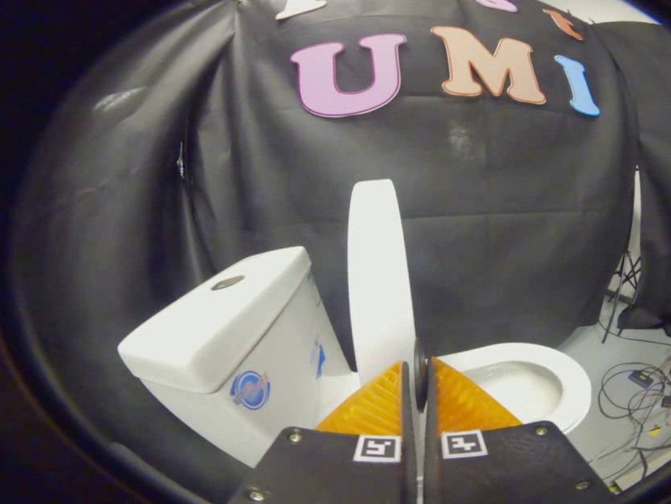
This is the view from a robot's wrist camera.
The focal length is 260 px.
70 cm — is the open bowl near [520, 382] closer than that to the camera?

yep

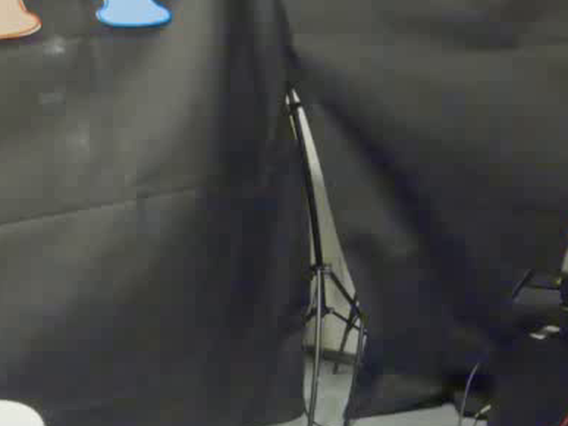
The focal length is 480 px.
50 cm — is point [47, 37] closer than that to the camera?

nope

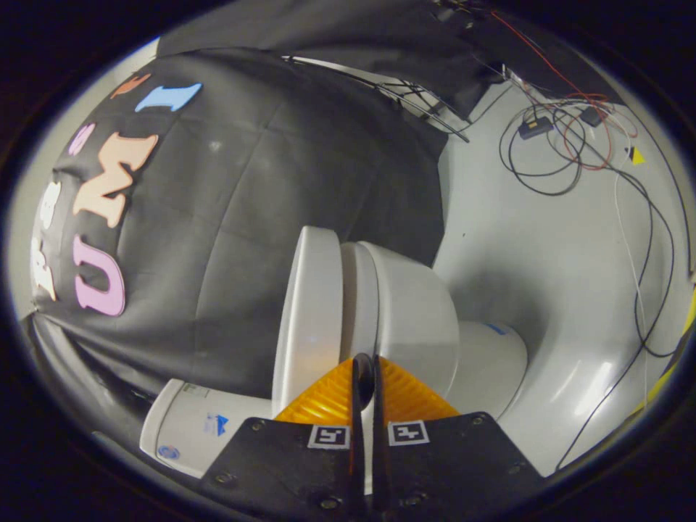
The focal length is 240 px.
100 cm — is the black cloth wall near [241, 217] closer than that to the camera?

yep

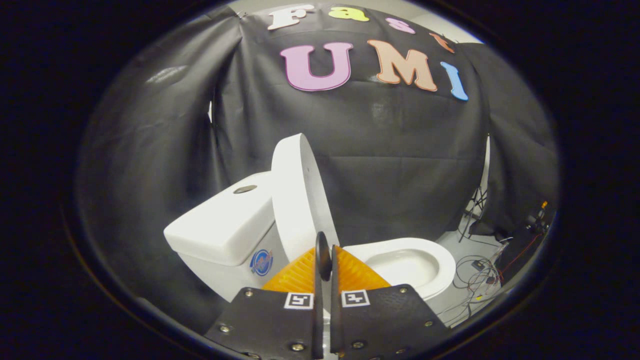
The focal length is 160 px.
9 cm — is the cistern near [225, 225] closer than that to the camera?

nope

